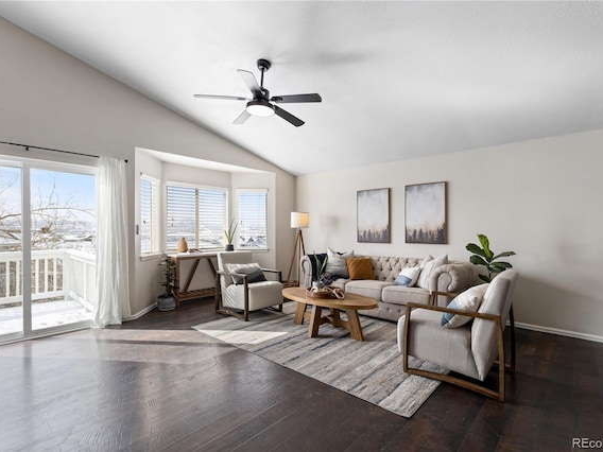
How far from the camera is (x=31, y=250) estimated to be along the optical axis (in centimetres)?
374

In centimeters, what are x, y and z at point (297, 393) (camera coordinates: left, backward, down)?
(3, -251, 138)

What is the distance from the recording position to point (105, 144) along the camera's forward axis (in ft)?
14.0

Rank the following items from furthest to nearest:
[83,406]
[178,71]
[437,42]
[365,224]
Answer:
[365,224]
[178,71]
[437,42]
[83,406]

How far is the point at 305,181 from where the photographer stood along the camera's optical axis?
6891 millimetres

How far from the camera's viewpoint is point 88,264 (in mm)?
4333

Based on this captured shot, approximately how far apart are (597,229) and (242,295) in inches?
184

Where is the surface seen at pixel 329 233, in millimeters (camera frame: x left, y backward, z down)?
(-596, -6402, 167)

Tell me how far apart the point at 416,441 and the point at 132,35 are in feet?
15.1

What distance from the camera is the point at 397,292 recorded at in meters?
4.28

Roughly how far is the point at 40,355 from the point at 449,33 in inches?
201

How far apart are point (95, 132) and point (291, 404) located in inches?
167

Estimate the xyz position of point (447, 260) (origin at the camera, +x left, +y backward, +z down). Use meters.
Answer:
(-2.07, -4.31, 0.49)

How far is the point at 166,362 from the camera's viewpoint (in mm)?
3091

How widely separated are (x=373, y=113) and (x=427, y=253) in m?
2.46

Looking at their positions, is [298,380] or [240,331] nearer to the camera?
[298,380]

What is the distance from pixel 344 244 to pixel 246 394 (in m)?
4.01

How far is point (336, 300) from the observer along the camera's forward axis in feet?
12.3

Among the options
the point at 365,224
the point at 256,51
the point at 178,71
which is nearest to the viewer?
the point at 256,51

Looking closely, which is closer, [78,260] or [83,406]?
[83,406]

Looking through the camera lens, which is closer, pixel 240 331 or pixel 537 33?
pixel 537 33

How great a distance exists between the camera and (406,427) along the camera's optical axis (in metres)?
2.07

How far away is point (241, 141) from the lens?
18.8 feet
